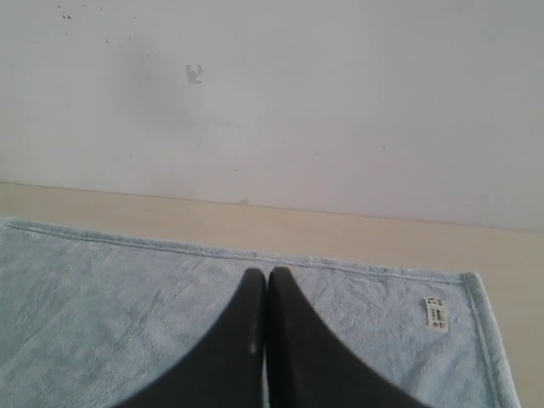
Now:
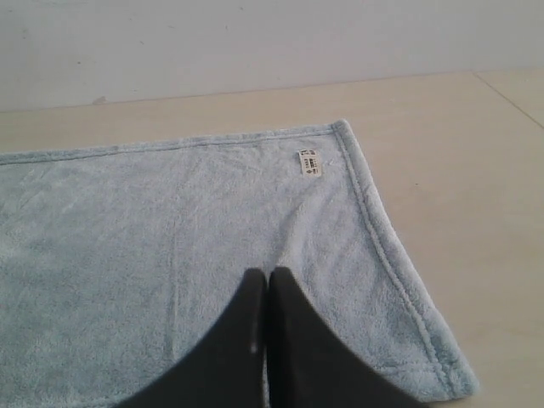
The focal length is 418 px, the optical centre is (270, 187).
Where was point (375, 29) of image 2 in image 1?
[517, 185]
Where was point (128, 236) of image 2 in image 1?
hidden
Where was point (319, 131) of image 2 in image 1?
[448, 279]
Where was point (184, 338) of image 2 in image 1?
out of view
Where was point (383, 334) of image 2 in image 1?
out of view
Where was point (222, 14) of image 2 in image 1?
[367, 152]
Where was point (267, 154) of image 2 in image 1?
[392, 293]
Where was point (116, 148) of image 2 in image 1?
[255, 255]
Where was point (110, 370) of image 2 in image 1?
out of view
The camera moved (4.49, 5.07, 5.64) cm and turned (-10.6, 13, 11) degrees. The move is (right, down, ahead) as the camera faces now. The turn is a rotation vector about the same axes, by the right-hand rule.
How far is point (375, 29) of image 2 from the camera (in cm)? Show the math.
Match in image 1: (517, 185)
Lens distortion: small
With the camera's turn undone = (517, 185) rotated by (10.6, -13, -11) degrees = (396, 75)
Shift in y = 75 - 29 = 46 px
Pixels from centre = 75 - 187 = -112 px
Depth = (focal length · move down - pixels from centre · move ahead) / shift = (418 · 5.07 - (-112) · 5.64) / 46 = (2119.26 - (-631.68)) / 46 = 2750.94 / 46 = 59.8 cm
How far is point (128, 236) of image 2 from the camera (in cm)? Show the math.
Match in image 1: hidden, so can't triangulate
Estimated depth ≈ 39.2 cm
